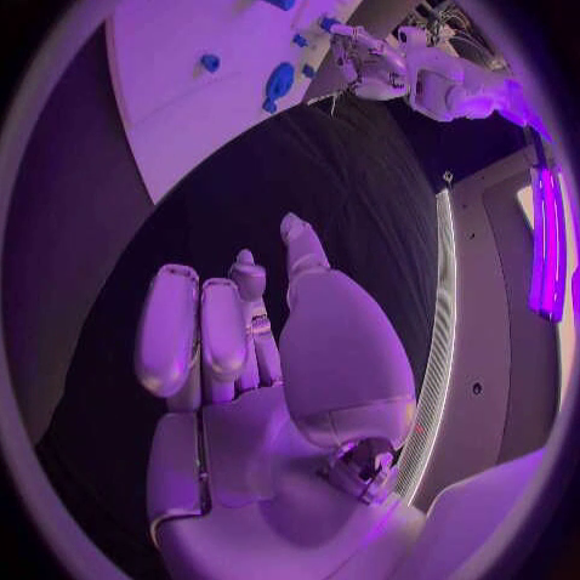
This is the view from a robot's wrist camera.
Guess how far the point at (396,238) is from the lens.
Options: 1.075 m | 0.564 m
1.075 m
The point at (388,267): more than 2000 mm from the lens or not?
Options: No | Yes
No
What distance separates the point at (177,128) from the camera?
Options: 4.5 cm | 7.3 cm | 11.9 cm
11.9 cm
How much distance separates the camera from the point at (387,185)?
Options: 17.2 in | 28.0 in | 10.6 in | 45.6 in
45.6 in
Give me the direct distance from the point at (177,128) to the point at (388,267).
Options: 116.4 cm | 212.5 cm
116.4 cm
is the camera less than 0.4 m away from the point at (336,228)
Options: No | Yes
No
